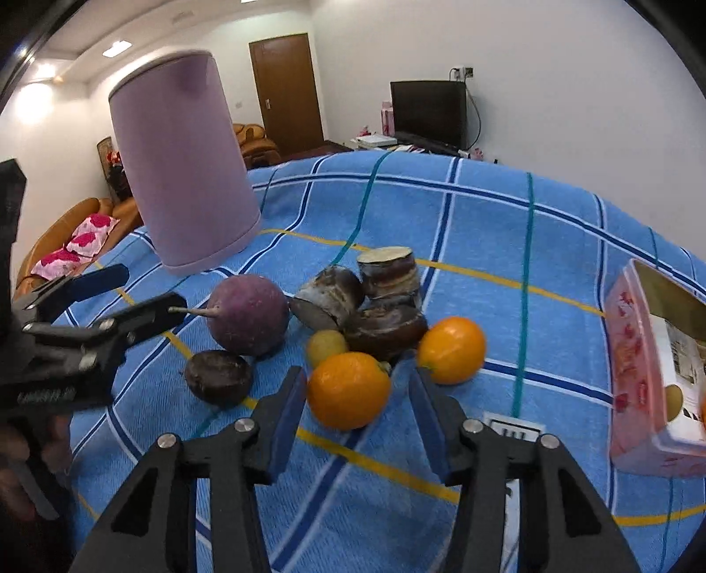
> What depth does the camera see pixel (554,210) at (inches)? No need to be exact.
7in.
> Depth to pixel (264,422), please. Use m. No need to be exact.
0.08m.
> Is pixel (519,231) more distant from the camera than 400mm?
Nope.
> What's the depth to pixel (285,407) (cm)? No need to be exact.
9cm.
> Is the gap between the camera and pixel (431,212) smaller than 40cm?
Yep.
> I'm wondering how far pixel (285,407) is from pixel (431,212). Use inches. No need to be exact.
8in.
